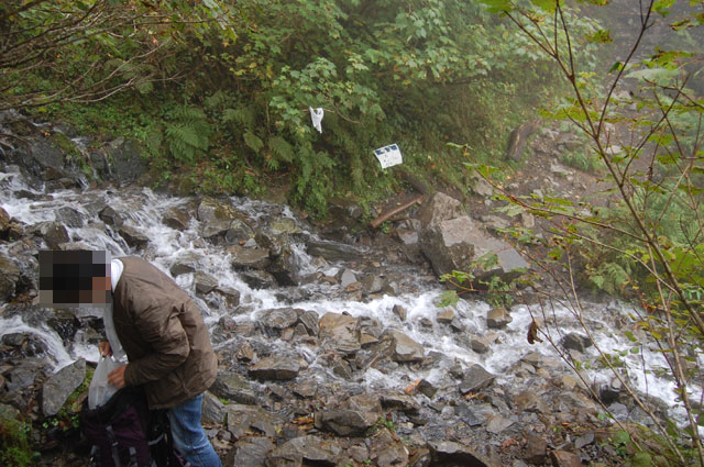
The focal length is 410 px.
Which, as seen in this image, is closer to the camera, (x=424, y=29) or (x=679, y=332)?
(x=679, y=332)

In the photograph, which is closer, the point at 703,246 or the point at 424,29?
the point at 703,246

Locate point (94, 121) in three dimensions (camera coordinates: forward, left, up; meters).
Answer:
(7.32, 4.57, 1.99)

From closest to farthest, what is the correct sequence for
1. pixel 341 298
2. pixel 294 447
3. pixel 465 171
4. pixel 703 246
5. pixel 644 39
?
pixel 703 246 → pixel 294 447 → pixel 341 298 → pixel 465 171 → pixel 644 39

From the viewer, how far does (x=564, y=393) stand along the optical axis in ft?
17.0

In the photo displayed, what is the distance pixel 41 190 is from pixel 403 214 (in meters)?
6.39

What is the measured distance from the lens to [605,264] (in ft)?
24.1

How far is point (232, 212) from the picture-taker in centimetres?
743

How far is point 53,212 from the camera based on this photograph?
5.94m

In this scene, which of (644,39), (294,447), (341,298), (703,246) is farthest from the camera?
(644,39)

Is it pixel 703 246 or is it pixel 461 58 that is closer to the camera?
pixel 703 246

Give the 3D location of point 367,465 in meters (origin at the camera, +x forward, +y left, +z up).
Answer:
(3.59, -0.14, -2.02)

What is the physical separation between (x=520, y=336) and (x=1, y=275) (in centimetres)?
704

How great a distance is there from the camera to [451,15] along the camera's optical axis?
8172 millimetres

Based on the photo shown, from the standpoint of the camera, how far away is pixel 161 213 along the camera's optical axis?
6902mm

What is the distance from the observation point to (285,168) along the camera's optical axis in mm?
8289

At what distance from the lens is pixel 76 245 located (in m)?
5.47

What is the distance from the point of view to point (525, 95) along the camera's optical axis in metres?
13.1

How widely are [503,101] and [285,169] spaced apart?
758cm

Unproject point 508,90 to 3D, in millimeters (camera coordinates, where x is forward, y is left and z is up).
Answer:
(9289, -3523, 3214)

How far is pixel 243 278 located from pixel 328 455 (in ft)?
11.7

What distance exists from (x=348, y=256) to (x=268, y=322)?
256 cm

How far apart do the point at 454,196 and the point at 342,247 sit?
3.26 m
